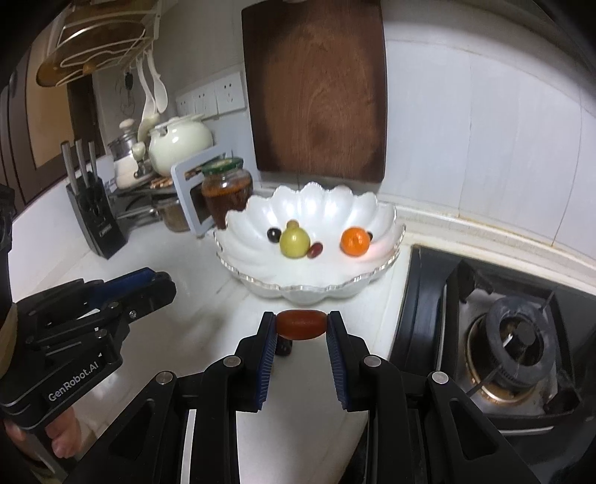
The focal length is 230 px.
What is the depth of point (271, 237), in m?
0.398
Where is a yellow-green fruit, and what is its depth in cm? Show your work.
Position in the image: (294, 242)
Edges: (295, 226), (295, 258)
Apparent size = 258 - 226 = 32 px
True size ≈ 4.8 cm
Depth = focal length * true size / apparent size = 230 * 4.8 / 32 = 34.5 cm
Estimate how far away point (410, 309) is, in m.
0.270
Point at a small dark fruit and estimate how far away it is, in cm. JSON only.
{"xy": [274, 234], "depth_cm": 39.5}
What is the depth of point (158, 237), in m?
0.498
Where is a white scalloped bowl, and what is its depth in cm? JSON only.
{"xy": [323, 212], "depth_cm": 44.5}
